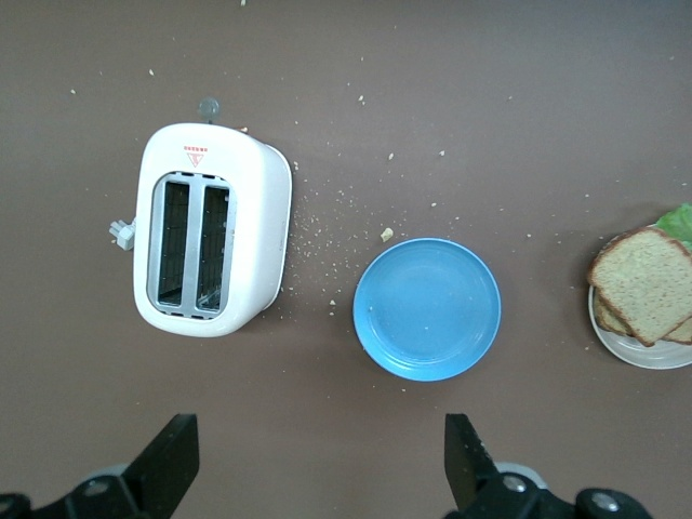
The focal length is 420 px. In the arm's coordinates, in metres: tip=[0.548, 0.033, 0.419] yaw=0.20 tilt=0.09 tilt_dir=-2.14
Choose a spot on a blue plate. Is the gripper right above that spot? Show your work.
Blue plate: pixel (426, 305)
Spot straight below the gripper: (361, 262)
Error right in the image ≈ 0.090 m
Error up in the image ≈ -0.059 m
Image right, in the arm's axes = (cos(yaw), sin(yaw)) = (cos(0.20), sin(0.20)) = (0.980, 0.199)
Image up, in the arm's axes = (-sin(yaw), cos(yaw)) = (-0.199, 0.980)
Move = error right × image right + error up × image up = 0.090 × (0.980, 0.199) + (-0.059) × (-0.199, 0.980) = (0.100, -0.040) m
New position = tip + move = (0.548, 0.033) + (0.100, -0.040) = (0.648, -0.007) m
Length of the move = √(0.100² + (-0.040)²) = 0.108 m
Lined up (within 0.02 m)? 0.108 ≥ 0.02, so no
